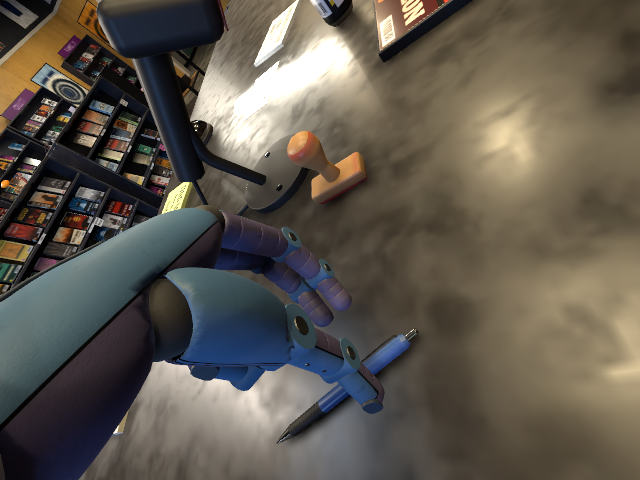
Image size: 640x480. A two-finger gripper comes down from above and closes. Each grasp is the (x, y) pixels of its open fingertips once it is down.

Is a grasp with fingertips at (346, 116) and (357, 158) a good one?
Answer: No

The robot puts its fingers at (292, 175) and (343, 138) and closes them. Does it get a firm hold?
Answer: Yes

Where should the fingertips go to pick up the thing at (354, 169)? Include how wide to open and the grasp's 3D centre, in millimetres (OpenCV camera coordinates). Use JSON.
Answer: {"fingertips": [[293, 177], [342, 139]], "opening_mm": 61, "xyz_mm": [-3, -77, 288]}

